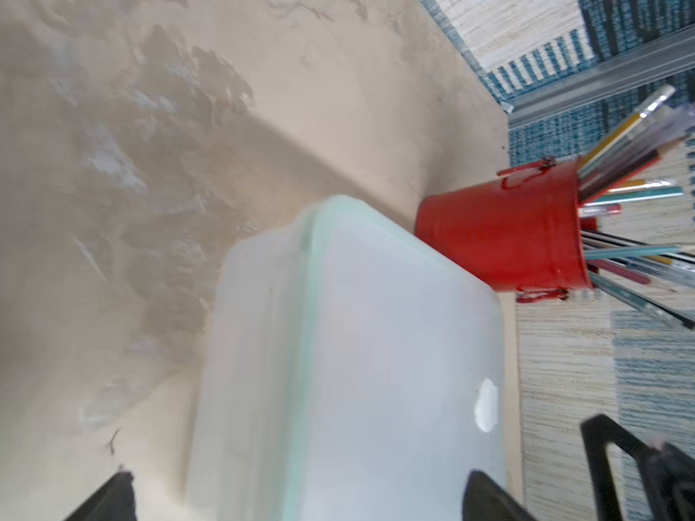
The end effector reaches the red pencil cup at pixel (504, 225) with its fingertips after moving 15.6 cm right, 0.2 cm up and 20.1 cm forward.
